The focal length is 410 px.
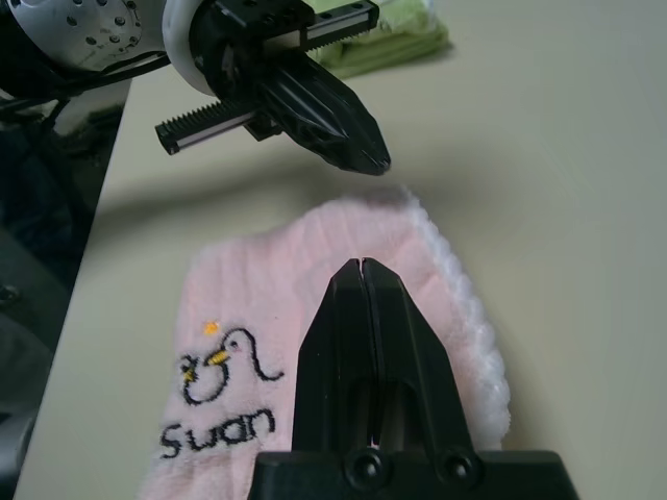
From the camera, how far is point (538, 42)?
0.359 m

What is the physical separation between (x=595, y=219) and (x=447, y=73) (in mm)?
208

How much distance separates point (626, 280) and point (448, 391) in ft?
0.486

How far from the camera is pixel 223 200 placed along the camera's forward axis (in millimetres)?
304

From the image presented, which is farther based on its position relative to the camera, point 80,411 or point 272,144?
point 272,144

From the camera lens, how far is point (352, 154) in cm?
17.5

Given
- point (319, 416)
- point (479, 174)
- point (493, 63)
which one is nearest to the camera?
point (319, 416)

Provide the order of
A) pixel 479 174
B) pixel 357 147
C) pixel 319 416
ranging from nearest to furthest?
pixel 319 416 < pixel 357 147 < pixel 479 174

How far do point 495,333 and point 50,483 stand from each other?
215 mm

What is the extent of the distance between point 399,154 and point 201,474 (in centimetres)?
22.9

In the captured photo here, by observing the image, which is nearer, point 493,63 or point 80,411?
point 80,411

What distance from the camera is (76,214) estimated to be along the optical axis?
1.172m

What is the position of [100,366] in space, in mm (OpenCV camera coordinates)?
(-127, 65, 227)

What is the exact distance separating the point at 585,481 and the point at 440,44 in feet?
1.217

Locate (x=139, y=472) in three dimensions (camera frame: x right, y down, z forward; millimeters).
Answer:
(-85, 100, 183)

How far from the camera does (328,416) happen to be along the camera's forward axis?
0.254ft

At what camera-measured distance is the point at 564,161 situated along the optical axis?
24.2 centimetres

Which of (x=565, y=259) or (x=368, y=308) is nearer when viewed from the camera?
(x=368, y=308)

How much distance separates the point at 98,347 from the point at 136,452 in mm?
74

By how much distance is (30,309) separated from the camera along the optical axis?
1388 millimetres

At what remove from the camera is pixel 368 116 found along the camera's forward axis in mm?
179

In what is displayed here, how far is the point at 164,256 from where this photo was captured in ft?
0.908

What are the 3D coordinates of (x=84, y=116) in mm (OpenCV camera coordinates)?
(-1076, -594, 1803)
